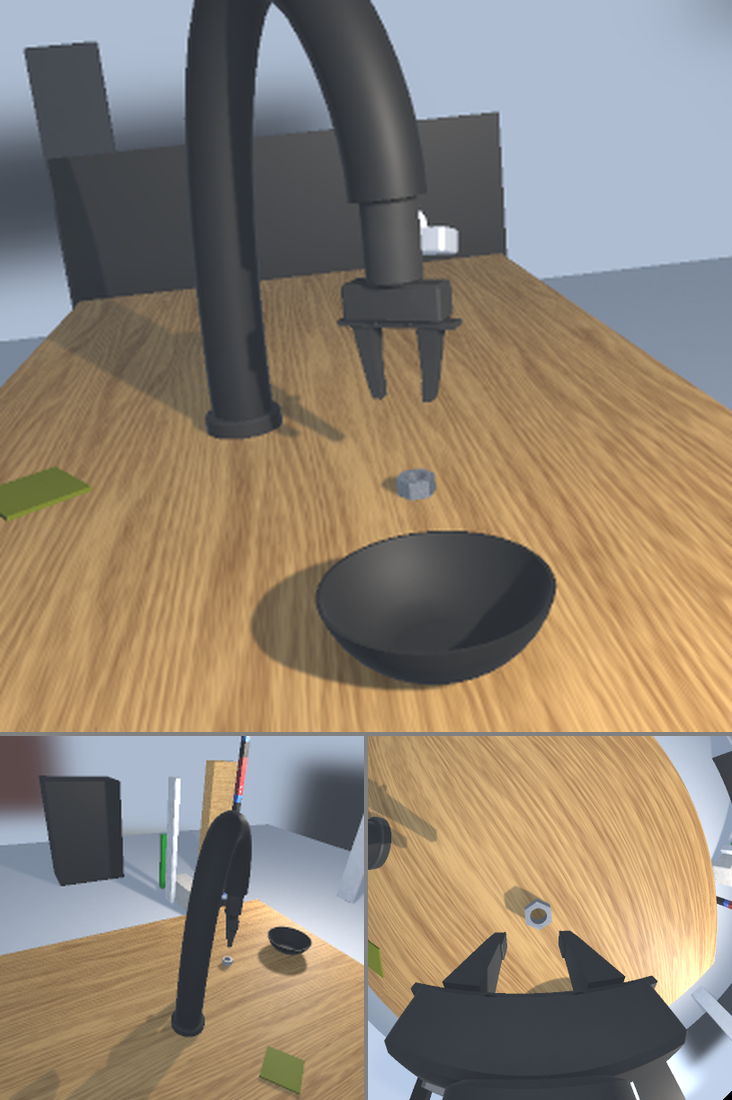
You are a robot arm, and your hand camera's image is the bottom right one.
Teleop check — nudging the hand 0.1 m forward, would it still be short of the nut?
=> no
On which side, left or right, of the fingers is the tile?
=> left
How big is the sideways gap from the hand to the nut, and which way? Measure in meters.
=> right 0.011 m
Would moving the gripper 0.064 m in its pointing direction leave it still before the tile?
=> yes
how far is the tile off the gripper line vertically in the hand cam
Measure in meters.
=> down 0.110 m
